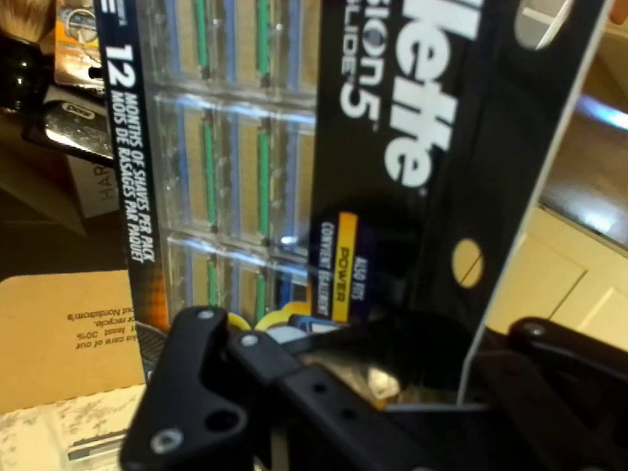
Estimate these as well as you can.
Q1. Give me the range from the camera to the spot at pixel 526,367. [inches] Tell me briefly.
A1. The spot at pixel 526,367 has a depth from the camera of 3.9in.

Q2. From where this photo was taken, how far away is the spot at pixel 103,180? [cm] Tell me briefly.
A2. The range from the camera to the spot at pixel 103,180 is 47.5cm.

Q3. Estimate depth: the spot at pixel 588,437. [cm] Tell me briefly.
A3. Looking through the camera, the spot at pixel 588,437 is about 7.6cm away.

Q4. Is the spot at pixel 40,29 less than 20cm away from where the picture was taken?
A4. No

